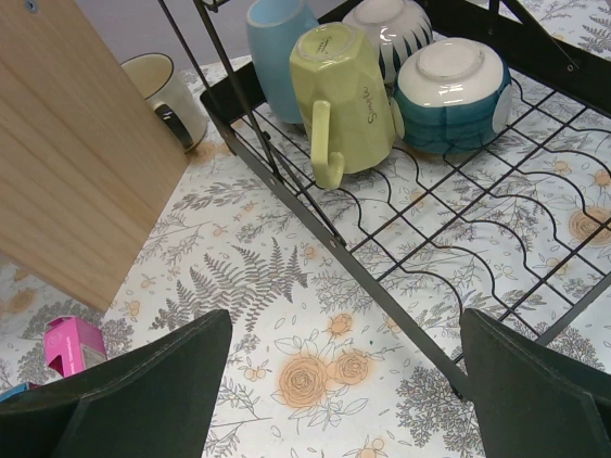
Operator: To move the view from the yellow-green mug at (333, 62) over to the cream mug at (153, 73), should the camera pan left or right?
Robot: left
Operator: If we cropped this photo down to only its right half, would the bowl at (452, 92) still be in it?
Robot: yes
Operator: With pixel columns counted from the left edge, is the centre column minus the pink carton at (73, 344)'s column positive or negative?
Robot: positive
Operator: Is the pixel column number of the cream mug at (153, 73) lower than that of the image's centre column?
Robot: yes
